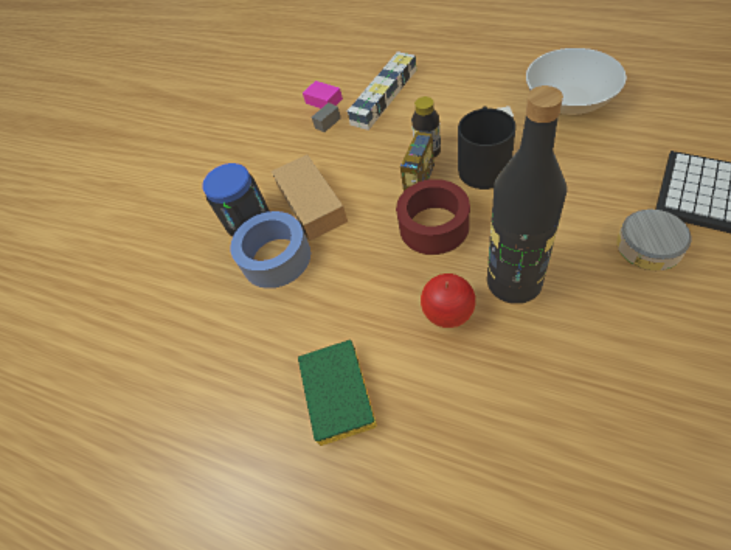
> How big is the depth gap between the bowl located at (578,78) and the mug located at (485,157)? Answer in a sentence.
The bowl located at (578,78) sits 15.2 centimeters further back.
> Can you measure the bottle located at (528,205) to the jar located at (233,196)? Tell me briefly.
Around 42.6 centimeters, point to point.
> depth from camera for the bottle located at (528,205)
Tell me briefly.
Looks like 49.0 centimeters.
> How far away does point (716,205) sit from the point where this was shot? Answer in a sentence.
I'd estimate 65.9 centimeters.
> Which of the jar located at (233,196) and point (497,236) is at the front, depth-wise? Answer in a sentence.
Point (497,236) is closer to the camera.
